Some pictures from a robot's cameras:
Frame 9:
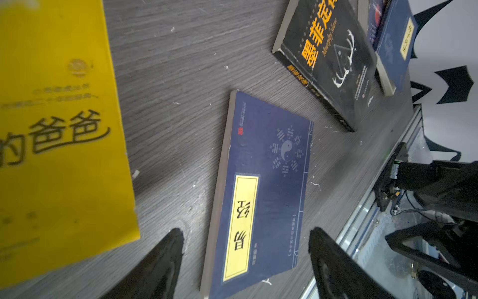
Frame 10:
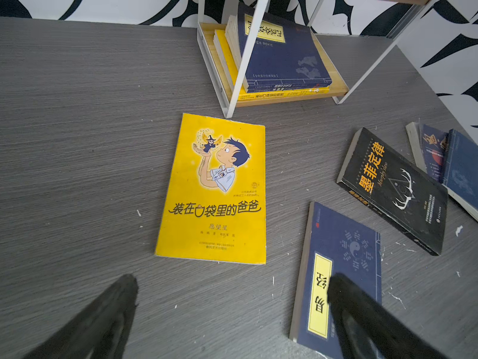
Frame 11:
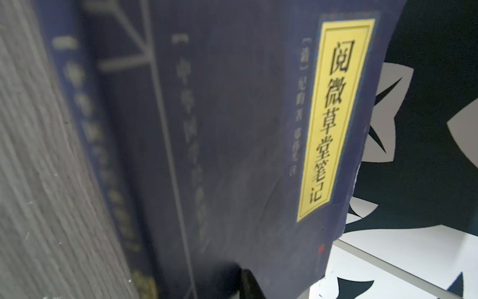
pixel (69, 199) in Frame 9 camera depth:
0.096 m.
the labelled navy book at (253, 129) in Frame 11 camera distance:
0.084 m.
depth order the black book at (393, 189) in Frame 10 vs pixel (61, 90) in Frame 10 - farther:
The black book at (393, 189) in Frame 10.
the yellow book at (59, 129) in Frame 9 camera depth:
0.093 m.
